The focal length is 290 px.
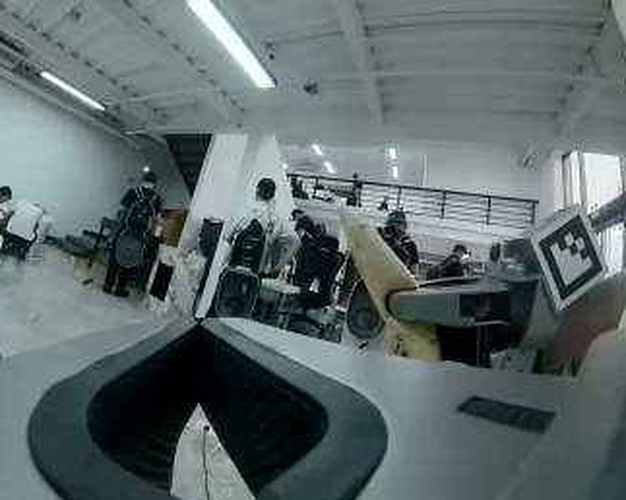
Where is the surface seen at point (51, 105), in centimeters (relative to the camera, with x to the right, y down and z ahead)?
(-436.6, -233.7, 316.1)

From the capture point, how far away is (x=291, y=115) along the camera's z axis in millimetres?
3625

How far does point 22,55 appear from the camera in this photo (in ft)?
7.111

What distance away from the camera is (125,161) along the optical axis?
4.557 m

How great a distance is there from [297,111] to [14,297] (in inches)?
152.61

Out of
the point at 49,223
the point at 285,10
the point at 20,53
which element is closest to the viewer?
the point at 285,10

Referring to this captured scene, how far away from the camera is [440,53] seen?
2.229 meters

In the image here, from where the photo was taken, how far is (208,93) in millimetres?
3157

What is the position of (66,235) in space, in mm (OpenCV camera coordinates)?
(-4548, -19, 4243)

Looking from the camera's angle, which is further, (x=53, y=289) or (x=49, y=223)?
(x=49, y=223)

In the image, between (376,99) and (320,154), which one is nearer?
(376,99)

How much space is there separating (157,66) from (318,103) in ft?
7.053

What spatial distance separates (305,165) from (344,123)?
1.635 meters

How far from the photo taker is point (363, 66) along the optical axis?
2.327 metres

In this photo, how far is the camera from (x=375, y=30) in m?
2.057

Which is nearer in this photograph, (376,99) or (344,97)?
(376,99)

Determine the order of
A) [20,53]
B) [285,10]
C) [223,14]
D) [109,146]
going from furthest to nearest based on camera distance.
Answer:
1. [109,146]
2. [20,53]
3. [285,10]
4. [223,14]

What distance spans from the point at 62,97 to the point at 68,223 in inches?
97.16

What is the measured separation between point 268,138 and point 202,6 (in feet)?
7.927

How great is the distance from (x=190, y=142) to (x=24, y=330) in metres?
3.756

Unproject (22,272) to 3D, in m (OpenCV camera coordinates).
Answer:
(-3.137, 0.490, 2.259)

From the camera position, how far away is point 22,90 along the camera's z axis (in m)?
2.604

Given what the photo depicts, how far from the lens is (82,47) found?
230.2 centimetres
